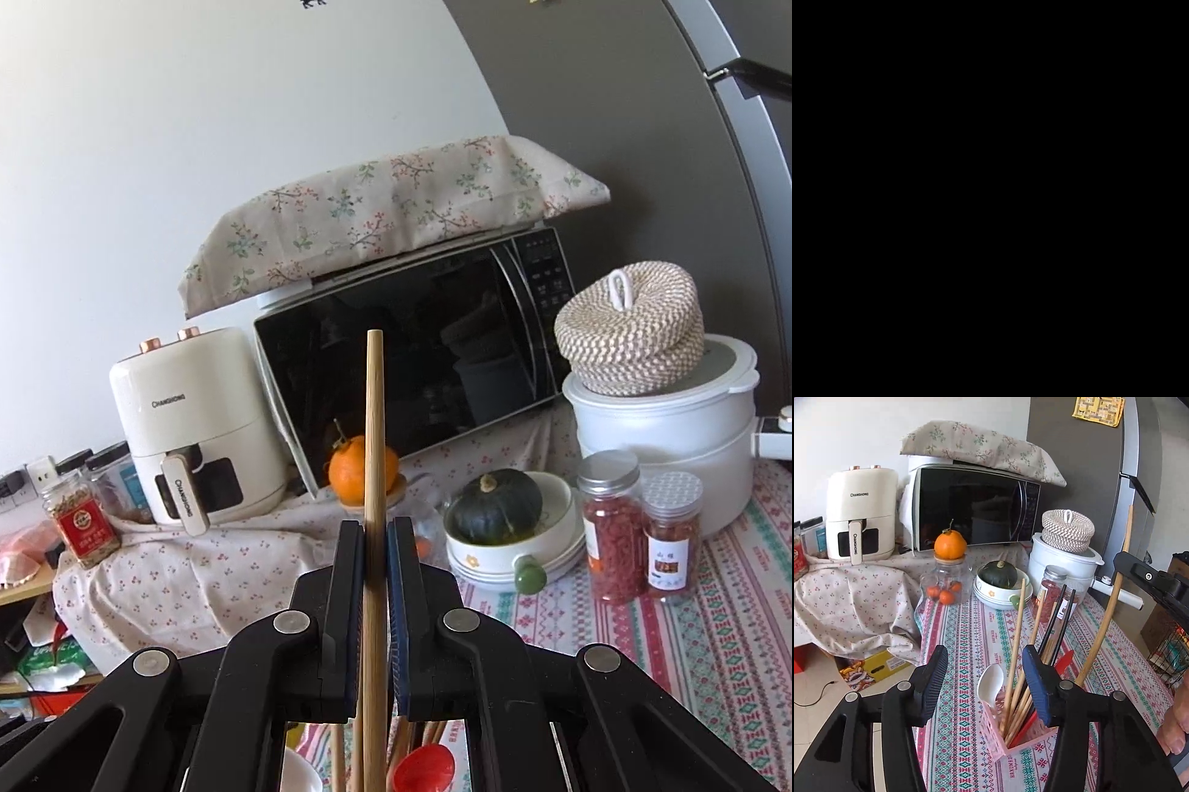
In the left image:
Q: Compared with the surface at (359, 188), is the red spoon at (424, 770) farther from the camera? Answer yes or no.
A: no
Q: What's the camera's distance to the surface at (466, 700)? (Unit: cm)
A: 6.6 cm or so.
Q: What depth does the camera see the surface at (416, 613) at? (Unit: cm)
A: The surface at (416, 613) sits about 8.5 cm away.
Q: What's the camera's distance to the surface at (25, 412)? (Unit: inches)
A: Around 30.6 in.
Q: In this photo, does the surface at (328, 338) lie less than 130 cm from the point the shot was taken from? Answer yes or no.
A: yes
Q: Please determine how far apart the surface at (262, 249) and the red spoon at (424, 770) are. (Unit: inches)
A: Just about 20.6 in.
